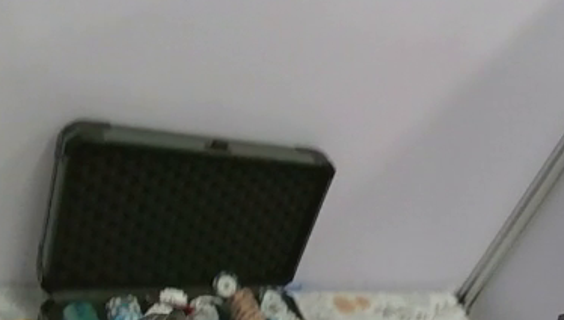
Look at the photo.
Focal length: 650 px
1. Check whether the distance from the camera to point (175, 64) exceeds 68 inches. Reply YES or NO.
NO.
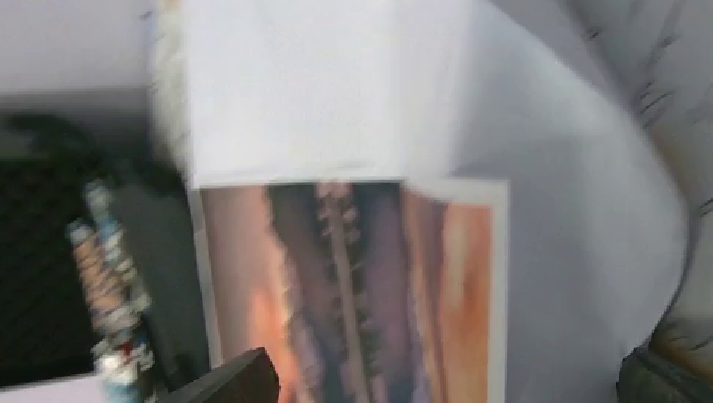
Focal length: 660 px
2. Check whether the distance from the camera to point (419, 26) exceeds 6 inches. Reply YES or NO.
YES.
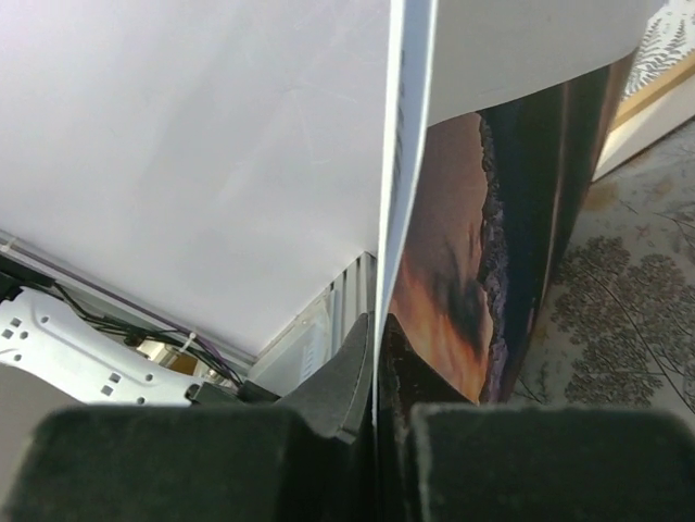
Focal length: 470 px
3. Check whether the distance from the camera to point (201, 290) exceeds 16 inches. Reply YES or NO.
YES.
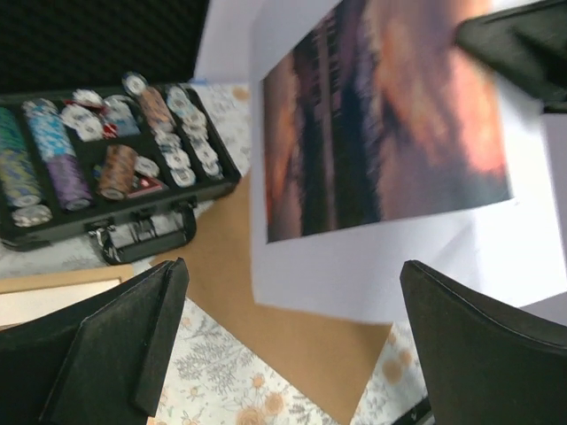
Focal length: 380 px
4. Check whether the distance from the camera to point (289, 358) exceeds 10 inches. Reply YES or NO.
YES.
